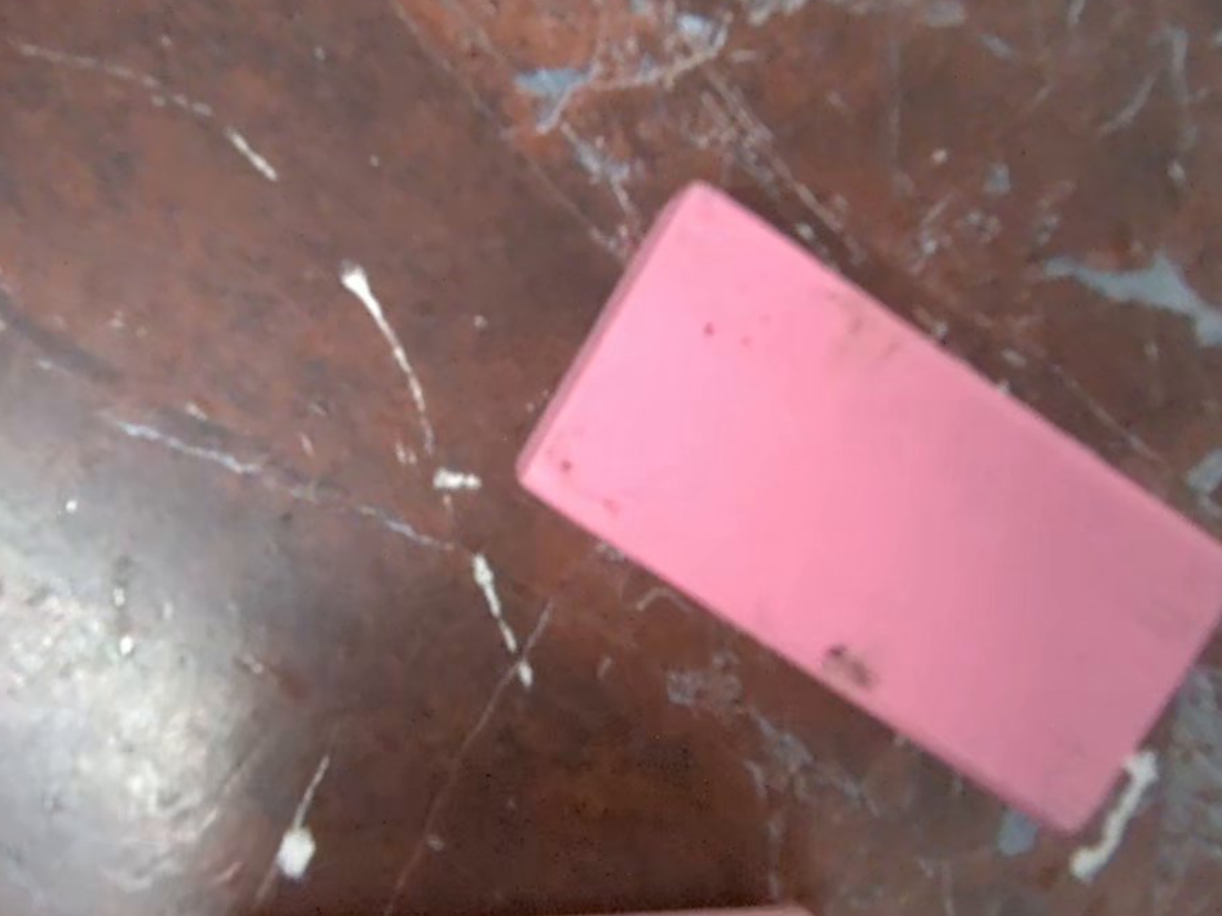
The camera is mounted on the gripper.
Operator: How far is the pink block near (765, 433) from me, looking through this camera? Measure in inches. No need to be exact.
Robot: Around 3in.
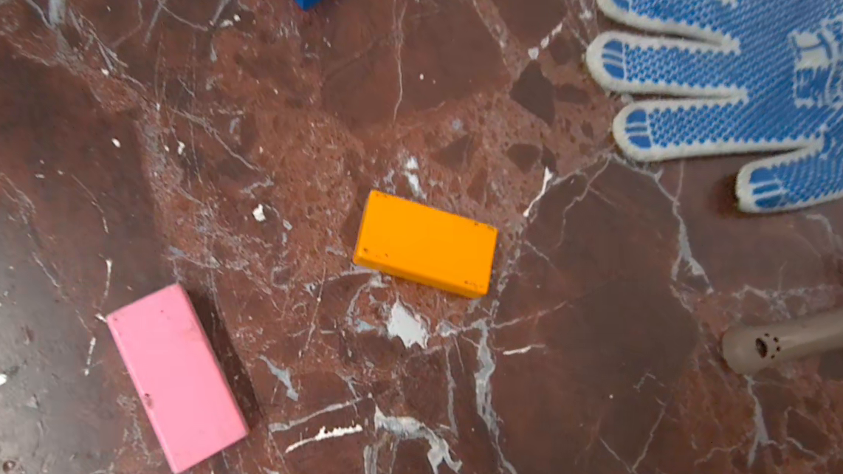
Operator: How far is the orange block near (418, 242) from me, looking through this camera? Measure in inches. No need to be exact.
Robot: Around 8in.
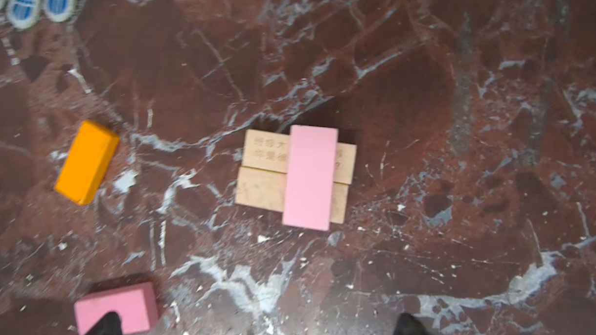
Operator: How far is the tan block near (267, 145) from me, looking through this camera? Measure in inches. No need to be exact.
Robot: Around 9in.
